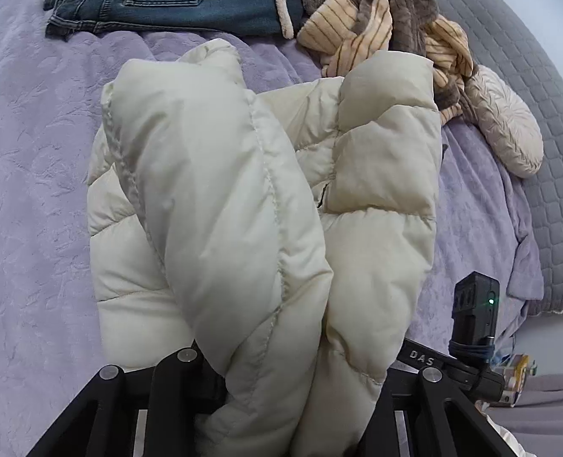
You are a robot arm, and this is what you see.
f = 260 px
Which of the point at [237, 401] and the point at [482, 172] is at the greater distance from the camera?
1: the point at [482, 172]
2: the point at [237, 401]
1
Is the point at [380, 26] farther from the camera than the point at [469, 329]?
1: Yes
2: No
1
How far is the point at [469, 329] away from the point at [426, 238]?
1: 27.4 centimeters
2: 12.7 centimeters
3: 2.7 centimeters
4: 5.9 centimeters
2
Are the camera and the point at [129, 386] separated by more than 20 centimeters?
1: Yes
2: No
2
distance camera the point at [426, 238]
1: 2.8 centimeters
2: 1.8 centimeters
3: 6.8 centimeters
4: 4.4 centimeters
3
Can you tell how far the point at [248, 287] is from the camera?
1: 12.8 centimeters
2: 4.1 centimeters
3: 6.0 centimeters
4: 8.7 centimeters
3
